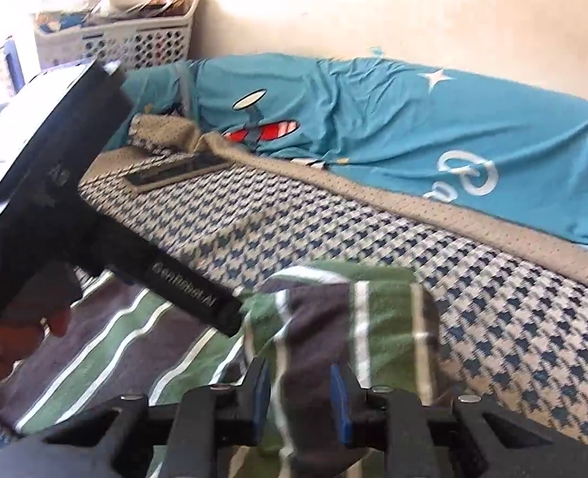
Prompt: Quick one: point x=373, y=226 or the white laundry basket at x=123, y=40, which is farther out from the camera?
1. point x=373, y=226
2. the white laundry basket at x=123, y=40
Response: 2.

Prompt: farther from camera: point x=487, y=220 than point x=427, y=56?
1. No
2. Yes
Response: 1.

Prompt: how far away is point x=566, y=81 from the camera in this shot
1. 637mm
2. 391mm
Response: 2.

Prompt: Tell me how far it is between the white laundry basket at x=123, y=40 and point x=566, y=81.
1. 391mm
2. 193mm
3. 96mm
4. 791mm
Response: 4.

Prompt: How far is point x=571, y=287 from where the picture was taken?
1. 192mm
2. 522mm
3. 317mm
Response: 3.

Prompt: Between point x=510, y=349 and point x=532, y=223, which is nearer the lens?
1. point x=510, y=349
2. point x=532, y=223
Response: 1.

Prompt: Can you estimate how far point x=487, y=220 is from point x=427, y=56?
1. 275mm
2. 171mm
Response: 1.

